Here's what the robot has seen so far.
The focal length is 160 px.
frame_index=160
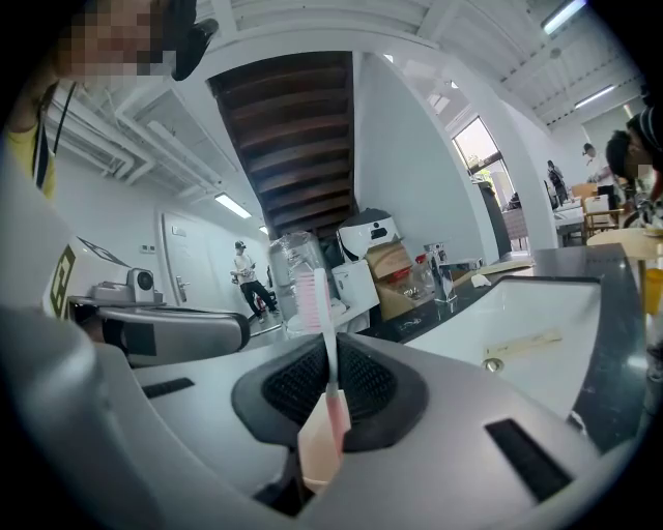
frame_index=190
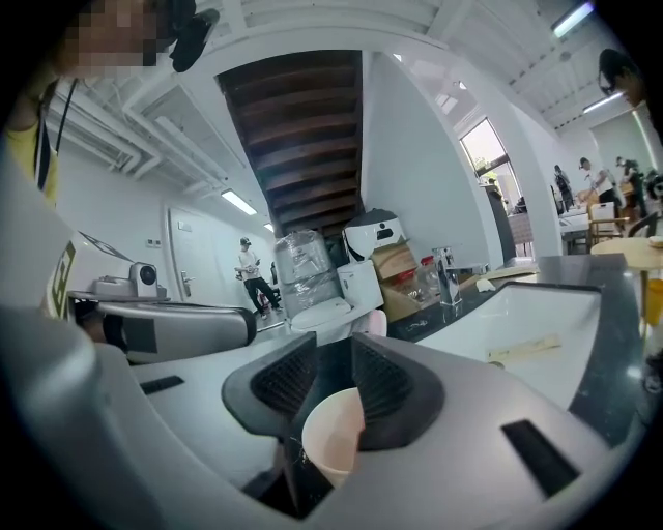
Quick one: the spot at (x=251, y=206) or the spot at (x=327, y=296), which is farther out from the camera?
spot at (x=251, y=206)
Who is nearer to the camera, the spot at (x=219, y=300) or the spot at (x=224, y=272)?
spot at (x=219, y=300)
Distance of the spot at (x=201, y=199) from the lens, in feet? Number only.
7.4
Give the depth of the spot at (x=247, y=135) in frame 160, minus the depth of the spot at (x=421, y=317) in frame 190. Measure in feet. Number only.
2.7
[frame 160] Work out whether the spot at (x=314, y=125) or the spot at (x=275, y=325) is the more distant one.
spot at (x=275, y=325)
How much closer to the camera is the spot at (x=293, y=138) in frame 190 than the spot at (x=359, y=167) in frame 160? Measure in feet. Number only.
1.4
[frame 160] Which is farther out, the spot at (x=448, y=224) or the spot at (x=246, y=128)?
spot at (x=246, y=128)
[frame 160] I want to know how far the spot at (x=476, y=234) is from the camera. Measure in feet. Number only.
2.4
